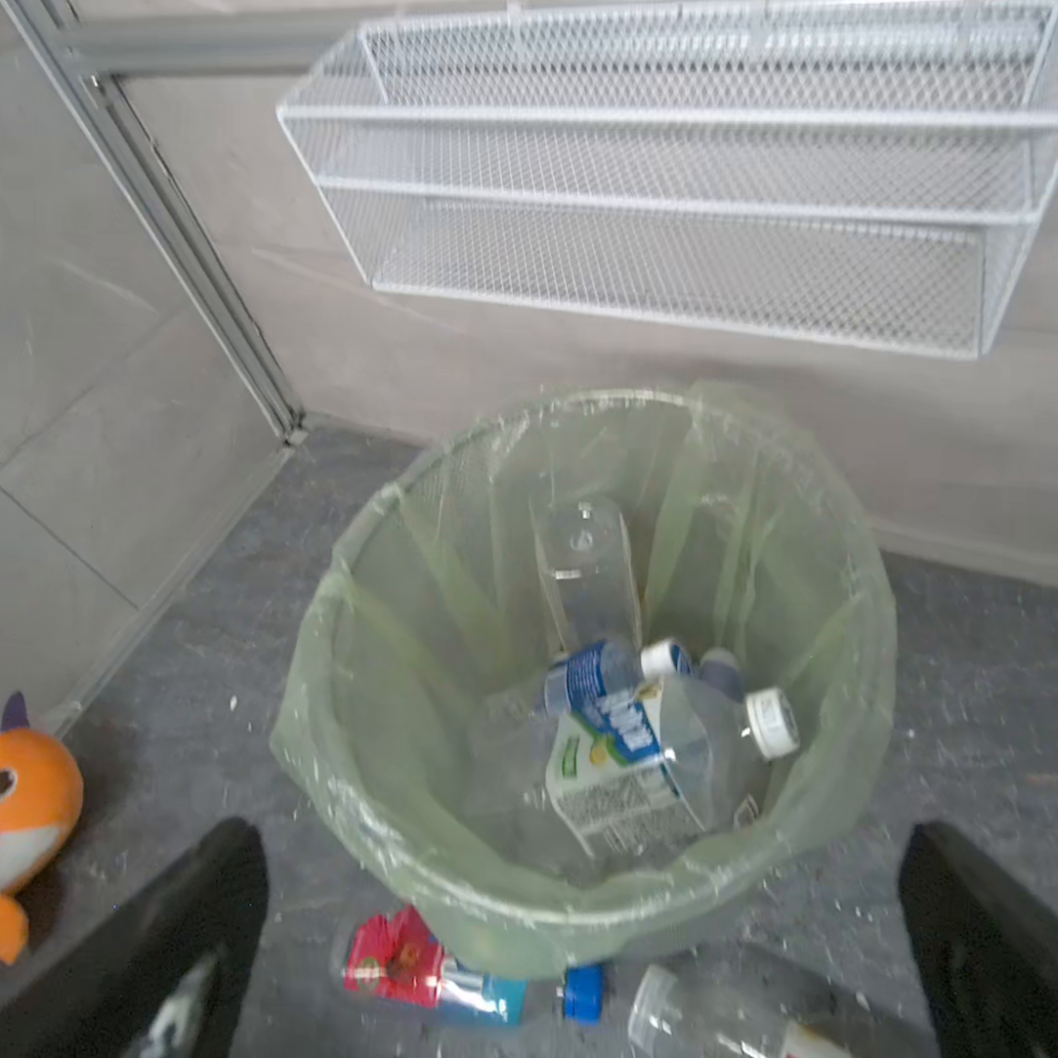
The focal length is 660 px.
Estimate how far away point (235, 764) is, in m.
0.57
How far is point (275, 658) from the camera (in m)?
0.63
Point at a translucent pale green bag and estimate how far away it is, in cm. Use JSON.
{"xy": [760, 575], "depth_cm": 38.6}
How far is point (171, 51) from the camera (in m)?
0.55
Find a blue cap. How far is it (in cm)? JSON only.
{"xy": [584, 1011], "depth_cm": 40.6}
